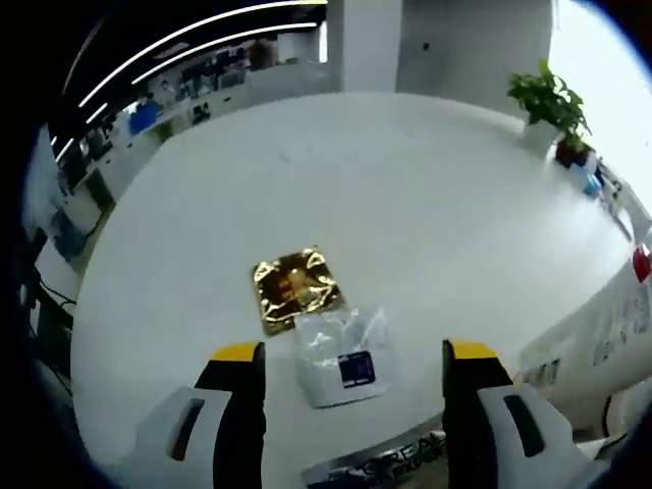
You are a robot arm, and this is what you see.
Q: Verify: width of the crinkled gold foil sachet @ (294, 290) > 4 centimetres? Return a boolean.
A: true
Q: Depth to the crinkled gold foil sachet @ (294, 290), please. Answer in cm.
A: Roughly 16 centimetres from the viewpoint.
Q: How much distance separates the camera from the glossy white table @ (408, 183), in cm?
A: Estimated at 26 centimetres.
